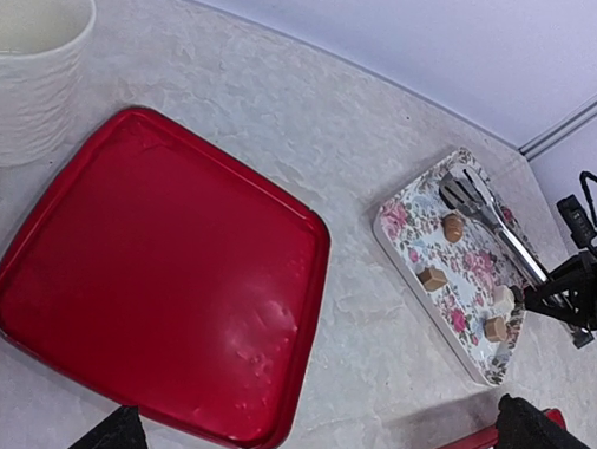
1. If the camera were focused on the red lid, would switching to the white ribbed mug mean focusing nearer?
Yes
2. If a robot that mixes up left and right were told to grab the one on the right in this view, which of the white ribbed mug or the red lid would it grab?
The white ribbed mug
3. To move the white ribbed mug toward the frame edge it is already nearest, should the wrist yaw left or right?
Right
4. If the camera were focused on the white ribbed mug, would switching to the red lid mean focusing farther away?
Yes
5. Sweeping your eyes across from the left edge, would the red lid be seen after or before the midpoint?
Before
